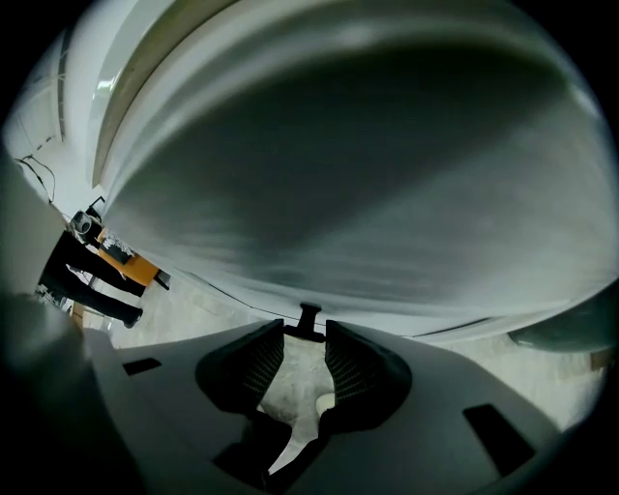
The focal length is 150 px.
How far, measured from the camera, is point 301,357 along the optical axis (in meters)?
0.50

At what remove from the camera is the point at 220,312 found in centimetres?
66.7

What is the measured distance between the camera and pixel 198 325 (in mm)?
633

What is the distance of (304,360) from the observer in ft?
1.60

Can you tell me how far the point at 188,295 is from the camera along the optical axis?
75.7 cm

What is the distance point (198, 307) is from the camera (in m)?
0.70

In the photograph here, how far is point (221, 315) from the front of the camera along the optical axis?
656 millimetres
